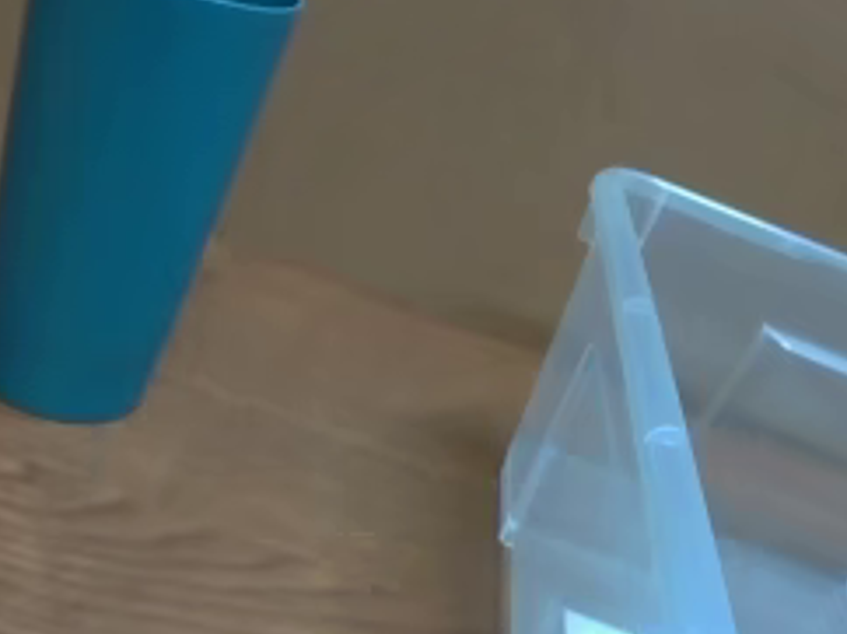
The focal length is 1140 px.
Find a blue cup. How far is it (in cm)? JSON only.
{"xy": [162, 15], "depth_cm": 33.7}
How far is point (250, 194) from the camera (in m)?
0.605
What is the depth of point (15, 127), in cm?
37.7
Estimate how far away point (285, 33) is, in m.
0.360
